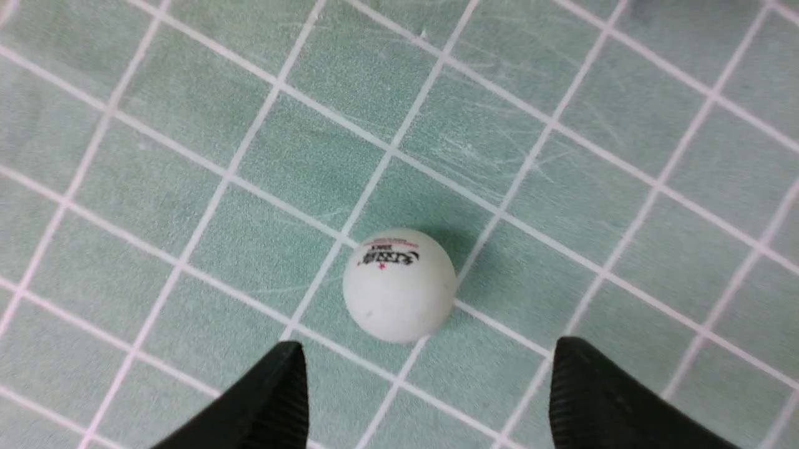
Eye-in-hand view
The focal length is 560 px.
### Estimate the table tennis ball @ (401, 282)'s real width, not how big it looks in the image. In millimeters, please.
39 mm

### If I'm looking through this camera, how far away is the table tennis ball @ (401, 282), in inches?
7.2 in

